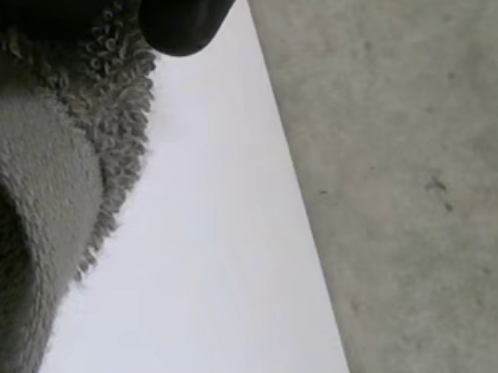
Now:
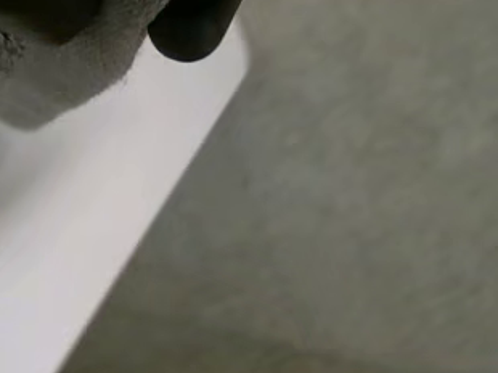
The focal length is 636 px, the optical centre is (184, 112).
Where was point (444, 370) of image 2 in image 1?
out of view
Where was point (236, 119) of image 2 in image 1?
out of view
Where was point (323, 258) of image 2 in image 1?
out of view
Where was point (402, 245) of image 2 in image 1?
out of view
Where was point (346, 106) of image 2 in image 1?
out of view
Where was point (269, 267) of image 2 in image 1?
out of view
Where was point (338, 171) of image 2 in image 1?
out of view
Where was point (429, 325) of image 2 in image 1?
out of view
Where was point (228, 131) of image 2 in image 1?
out of view
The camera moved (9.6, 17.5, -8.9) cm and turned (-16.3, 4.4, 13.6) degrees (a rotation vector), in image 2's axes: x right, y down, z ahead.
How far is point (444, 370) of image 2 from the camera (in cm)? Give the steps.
Same point in image 1: out of view, so can't triangulate
Estimated depth: about 76.9 cm
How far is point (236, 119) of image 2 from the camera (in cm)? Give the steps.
Same point in image 1: out of view, so can't triangulate
Estimated depth: about 72.1 cm
